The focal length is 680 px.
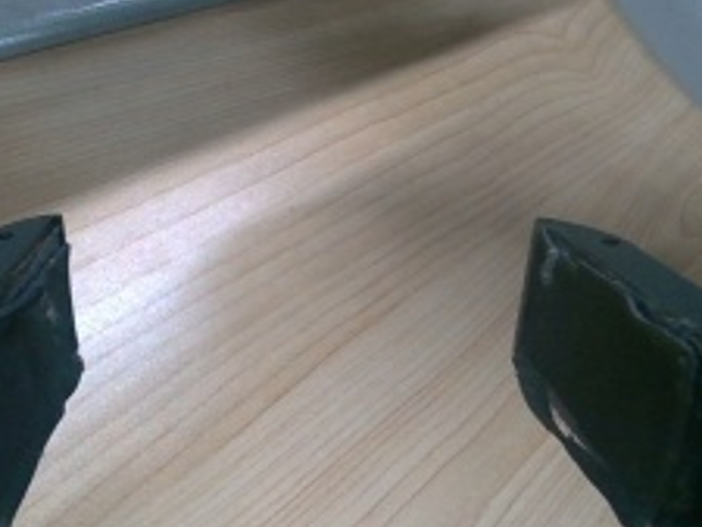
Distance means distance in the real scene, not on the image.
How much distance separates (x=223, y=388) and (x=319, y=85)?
14.1cm

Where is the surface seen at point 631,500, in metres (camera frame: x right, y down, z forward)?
(0.034, 0.029, 0.088)

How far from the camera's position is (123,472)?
0.17 m

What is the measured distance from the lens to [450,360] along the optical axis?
242 mm

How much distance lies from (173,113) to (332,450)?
12.7 cm

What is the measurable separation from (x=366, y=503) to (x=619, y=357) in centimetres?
12.8

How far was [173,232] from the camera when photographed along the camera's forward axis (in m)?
0.21

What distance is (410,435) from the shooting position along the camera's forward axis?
21.8cm

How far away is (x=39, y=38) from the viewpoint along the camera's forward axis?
0.714ft

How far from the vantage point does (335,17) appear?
30.8 cm

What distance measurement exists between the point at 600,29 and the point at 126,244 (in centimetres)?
33.9

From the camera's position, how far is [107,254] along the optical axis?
0.20 meters

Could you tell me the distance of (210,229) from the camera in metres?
0.22

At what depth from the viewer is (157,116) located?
230mm

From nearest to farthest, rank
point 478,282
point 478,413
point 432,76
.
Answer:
1. point 478,413
2. point 478,282
3. point 432,76

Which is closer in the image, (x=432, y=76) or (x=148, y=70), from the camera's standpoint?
(x=148, y=70)

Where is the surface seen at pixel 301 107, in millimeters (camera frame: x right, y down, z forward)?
(-20, -61, 268)

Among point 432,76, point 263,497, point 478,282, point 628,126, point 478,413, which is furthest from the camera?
point 628,126

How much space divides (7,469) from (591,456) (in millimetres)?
76

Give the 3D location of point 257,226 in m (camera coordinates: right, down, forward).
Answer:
(-0.032, -0.013, 0.229)

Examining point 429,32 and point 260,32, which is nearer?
point 260,32

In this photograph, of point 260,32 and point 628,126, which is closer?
point 260,32

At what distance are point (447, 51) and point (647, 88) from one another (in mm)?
147
